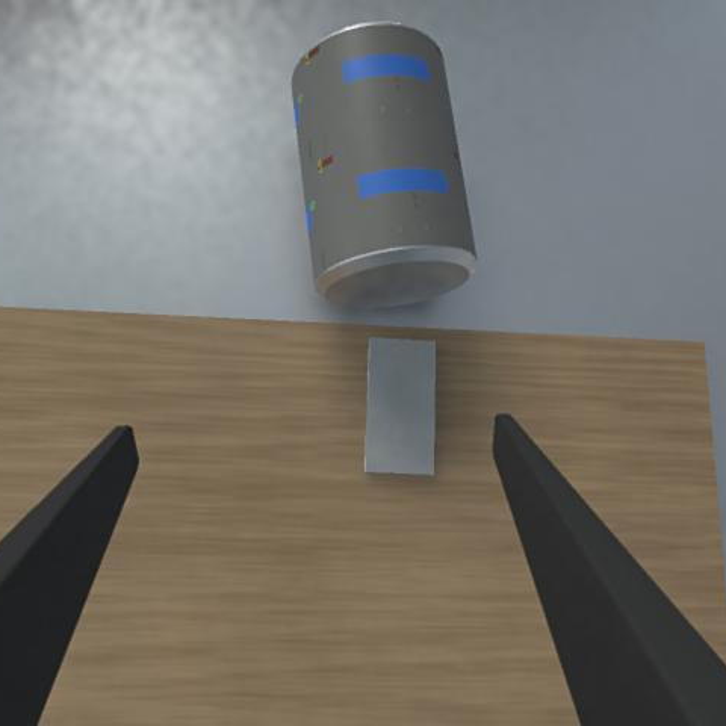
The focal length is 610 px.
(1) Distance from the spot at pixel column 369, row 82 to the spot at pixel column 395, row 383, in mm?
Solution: 135
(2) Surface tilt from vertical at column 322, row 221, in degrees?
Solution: 29
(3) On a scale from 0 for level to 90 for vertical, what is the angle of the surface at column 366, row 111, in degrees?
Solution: 16
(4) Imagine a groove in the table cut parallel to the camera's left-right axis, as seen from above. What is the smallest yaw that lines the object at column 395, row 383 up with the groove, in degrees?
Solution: 88
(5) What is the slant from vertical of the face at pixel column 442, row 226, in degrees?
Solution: 66
